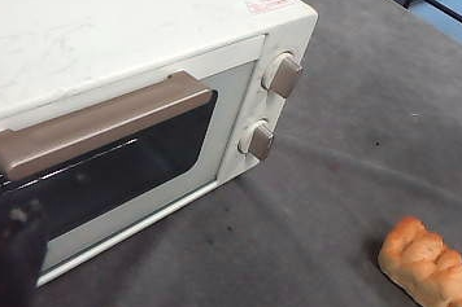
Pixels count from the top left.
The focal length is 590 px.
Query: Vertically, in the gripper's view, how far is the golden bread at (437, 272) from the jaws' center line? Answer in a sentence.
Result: From the hand camera's perspective, the golden bread at (437, 272) is offset from the gripper centerline by 268mm down.
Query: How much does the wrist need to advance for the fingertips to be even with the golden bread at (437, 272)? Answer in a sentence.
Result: The axial distance from the jaws to the golden bread at (437, 272) is 316mm.
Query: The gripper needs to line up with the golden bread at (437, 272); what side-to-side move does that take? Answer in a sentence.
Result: The left-right offset of the golden bread at (437, 272) with respect to the end effector is 147mm to the right.
